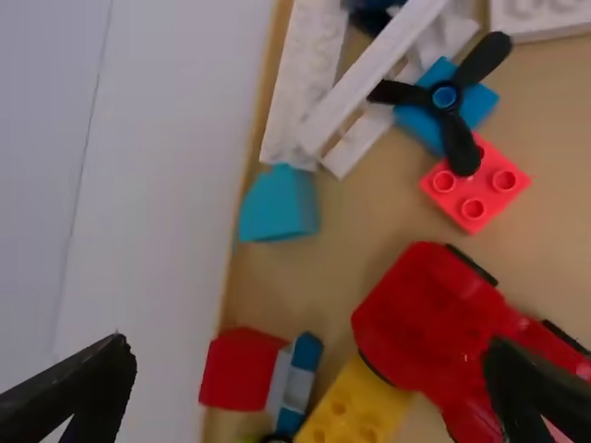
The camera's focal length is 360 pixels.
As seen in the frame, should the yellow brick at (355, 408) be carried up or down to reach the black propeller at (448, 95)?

up

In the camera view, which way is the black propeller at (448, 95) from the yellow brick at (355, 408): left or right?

right

